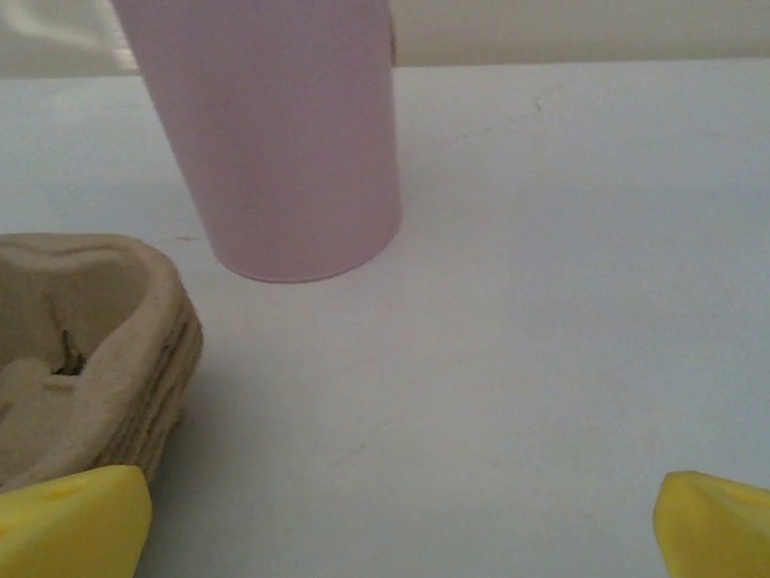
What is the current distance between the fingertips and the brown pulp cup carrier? roughly 14.9 cm
